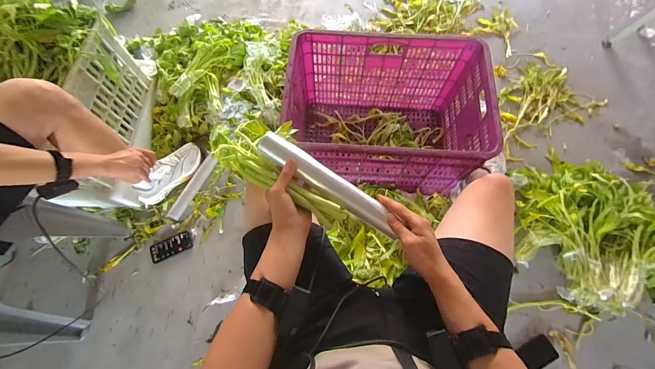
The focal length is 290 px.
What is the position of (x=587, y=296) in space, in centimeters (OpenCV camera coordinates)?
(82.8, 35.7, 94.0)

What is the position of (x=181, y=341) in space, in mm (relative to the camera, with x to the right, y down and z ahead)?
(-490, 525, 988)

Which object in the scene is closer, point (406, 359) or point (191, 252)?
point (406, 359)

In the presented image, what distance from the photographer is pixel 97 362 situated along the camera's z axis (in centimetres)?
97.3

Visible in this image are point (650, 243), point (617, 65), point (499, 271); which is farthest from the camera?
point (617, 65)

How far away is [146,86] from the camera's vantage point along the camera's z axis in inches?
45.63

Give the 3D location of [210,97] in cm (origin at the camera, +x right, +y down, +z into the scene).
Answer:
(-47.9, -35.4, 120.5)

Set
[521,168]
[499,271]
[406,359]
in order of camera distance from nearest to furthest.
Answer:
[406,359] → [499,271] → [521,168]

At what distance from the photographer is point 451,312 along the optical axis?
0.44 metres

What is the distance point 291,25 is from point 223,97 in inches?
20.90

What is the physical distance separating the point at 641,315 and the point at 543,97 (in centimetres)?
85.9

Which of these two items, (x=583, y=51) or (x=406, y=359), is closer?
(x=406, y=359)

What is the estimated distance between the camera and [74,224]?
884 millimetres

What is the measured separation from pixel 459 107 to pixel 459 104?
10 mm

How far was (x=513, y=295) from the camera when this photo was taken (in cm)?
104.6

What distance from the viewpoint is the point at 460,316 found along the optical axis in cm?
43.2

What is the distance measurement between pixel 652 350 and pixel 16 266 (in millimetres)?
2225

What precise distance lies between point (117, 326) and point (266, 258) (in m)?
0.89

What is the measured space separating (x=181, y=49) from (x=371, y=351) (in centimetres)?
140.0

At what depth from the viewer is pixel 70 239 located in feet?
3.63

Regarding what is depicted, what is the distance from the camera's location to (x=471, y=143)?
954 millimetres

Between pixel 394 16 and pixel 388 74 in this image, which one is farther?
pixel 394 16

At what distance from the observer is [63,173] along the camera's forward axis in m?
0.64
